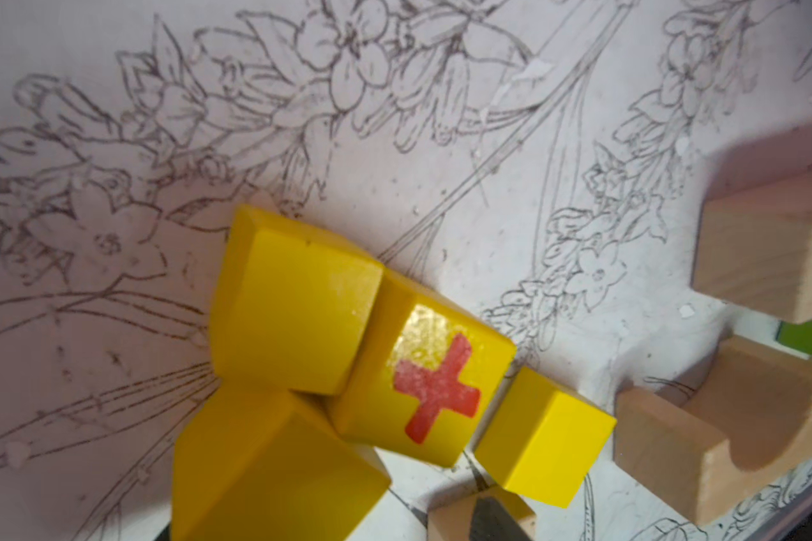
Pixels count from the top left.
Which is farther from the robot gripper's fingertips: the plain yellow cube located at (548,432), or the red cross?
the plain yellow cube

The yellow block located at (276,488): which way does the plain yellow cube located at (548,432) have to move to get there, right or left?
left

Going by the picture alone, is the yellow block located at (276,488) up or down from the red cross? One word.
down

